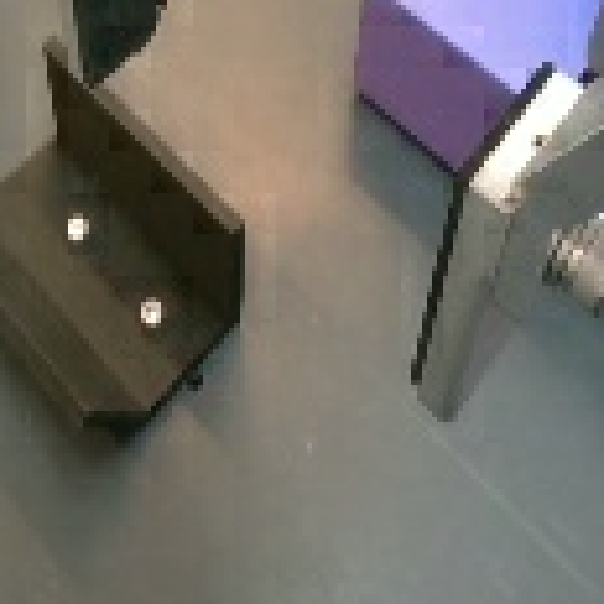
Q1. Give me the range from the camera to the surface at (221, 361). I need it in centimetres.
A1. 34.7 cm

Q2. What's the depth of the fixture near (91, 278) in this frame in centimetres?
A2. 35.4 cm

Q3. Find the depth of the surface at (544, 596). I need it in centimetres.
A3. 31.1 cm

Q4. Order the surface at (570, 580) and the surface at (247, 288) by distance to the camera: which is closest?
A4. the surface at (570, 580)

Q5. How far off is the surface at (382, 304) from whoever took this picture in centimetres?
A5. 36.8 cm

